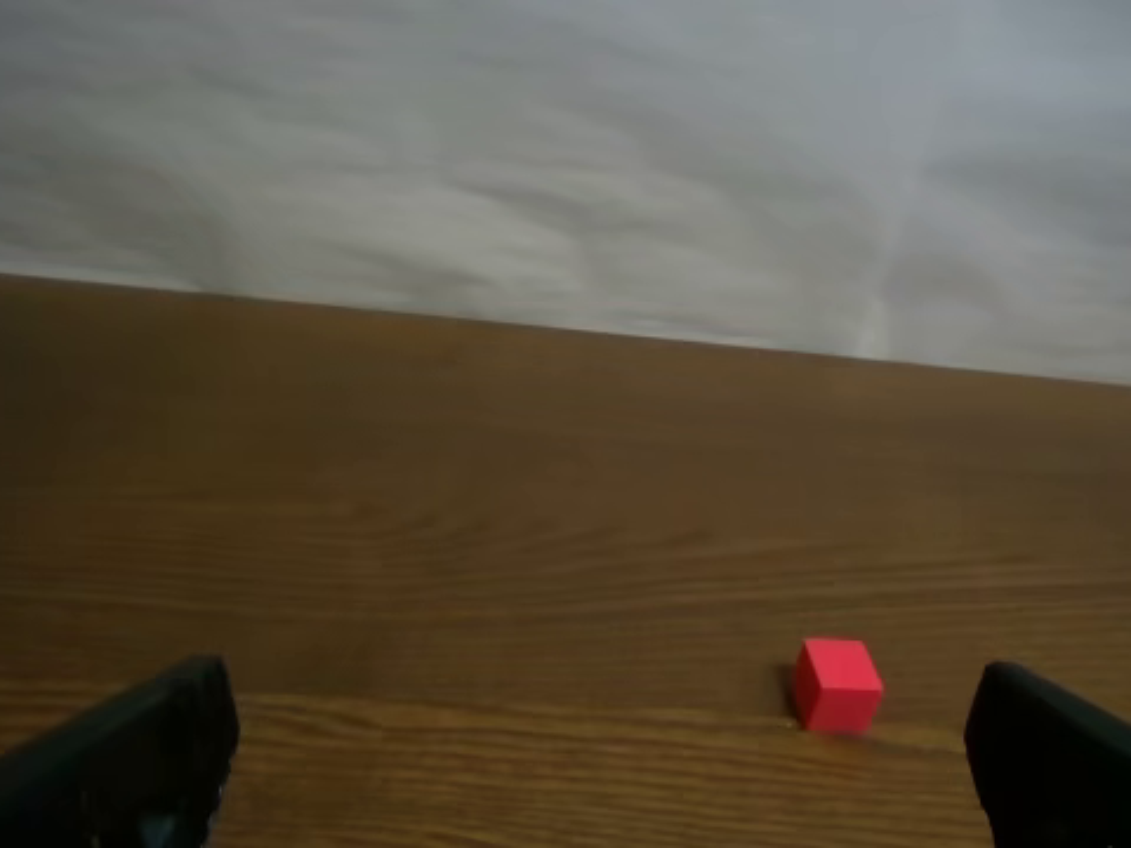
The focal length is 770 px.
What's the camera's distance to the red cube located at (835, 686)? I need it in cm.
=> It's roughly 30.2 centimeters from the lens.
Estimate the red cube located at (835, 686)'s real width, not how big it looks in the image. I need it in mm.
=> The red cube located at (835, 686): about 34 millimeters.
